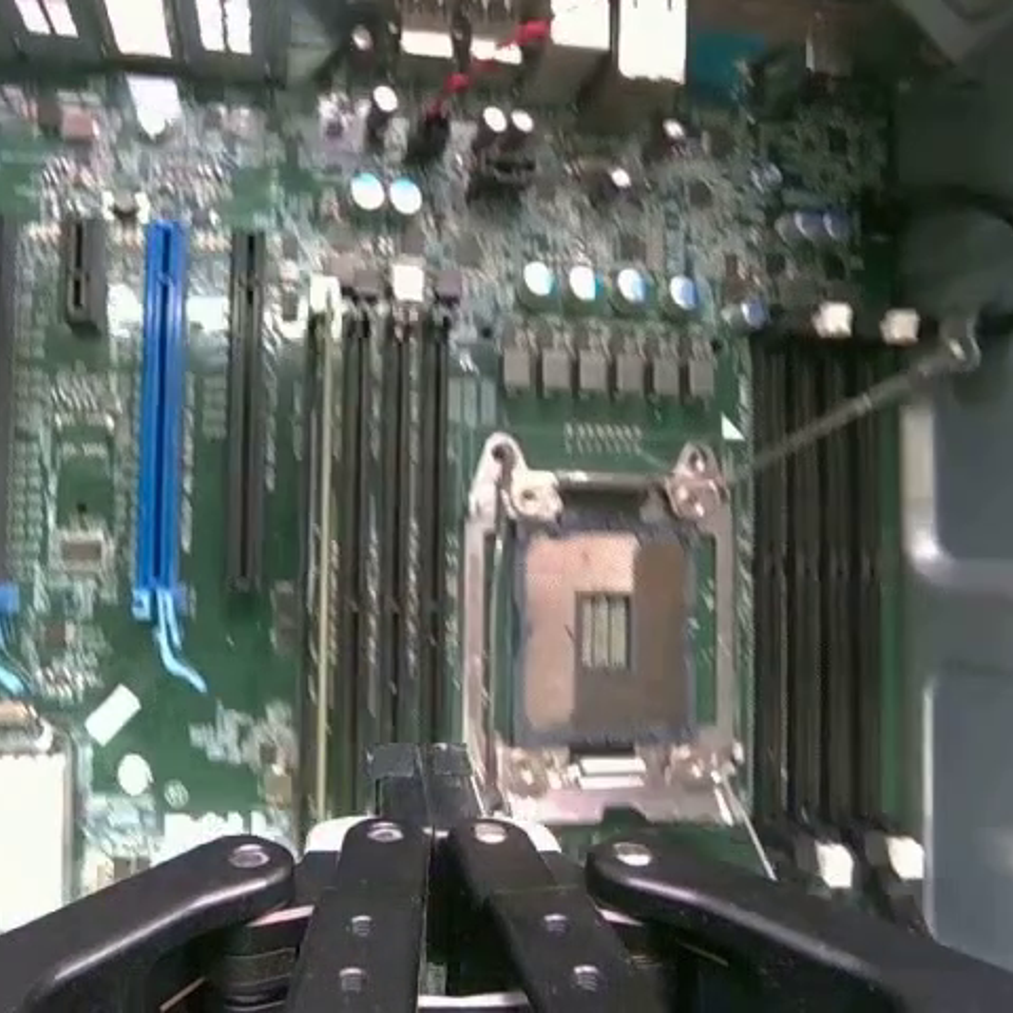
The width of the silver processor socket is 76 millimetres.
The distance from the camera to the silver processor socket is 222 millimetres.
